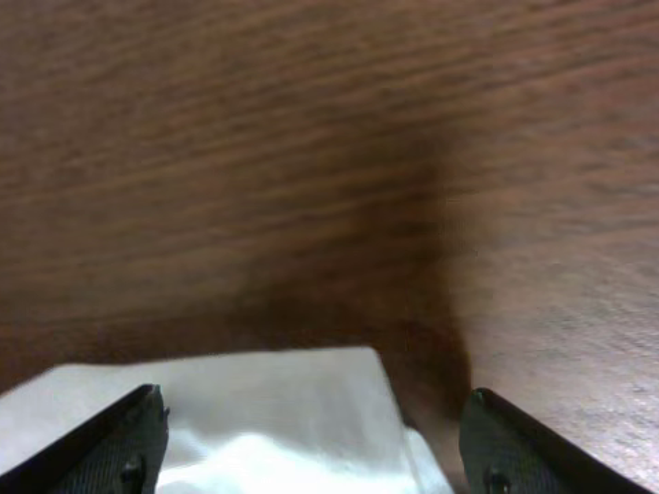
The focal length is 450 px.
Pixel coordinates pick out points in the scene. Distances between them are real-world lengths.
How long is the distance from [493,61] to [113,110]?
85 millimetres

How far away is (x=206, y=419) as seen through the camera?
10.1 centimetres

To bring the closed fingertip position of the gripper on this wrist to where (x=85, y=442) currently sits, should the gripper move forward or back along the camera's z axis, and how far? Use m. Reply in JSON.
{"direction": "back", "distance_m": 0.029}

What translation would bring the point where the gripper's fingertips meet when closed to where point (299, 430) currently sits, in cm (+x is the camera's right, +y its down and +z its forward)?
(-0.3, 0.6, 0.3)

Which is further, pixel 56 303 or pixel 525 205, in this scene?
pixel 56 303

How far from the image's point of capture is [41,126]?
4.22 inches

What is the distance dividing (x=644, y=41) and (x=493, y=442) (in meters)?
0.08

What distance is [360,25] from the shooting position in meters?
0.09

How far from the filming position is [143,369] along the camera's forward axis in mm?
109

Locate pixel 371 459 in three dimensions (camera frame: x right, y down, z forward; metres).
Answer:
(0.009, 0.046, 0.097)

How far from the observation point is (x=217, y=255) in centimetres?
10.4

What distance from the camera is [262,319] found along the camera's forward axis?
10.5cm

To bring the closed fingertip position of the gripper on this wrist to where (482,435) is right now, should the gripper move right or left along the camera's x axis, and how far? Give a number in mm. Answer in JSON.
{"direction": "right", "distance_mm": 33}

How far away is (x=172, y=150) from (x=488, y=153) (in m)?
0.07

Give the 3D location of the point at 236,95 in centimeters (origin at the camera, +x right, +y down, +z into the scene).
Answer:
(-2.0, -3.3, 9.7)

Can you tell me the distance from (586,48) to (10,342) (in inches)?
6.11

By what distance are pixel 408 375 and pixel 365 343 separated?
0.039 ft

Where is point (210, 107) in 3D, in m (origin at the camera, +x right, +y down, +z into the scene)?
(-0.027, -0.031, 0.099)

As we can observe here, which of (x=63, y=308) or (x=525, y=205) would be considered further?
(x=63, y=308)

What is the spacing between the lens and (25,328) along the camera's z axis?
0.387 feet

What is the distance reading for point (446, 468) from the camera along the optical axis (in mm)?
103

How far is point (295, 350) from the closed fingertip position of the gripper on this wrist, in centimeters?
1.4

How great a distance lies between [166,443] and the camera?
3.80 inches

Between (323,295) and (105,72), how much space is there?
2.88 inches

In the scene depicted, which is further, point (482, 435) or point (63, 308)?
point (63, 308)
